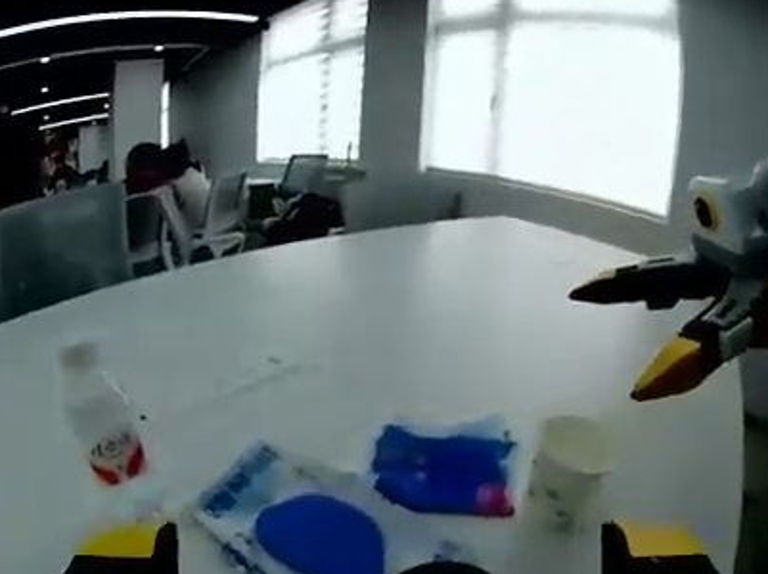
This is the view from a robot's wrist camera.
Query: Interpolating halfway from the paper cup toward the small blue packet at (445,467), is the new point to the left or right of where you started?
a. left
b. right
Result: a
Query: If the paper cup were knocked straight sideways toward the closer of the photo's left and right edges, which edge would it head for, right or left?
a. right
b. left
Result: a
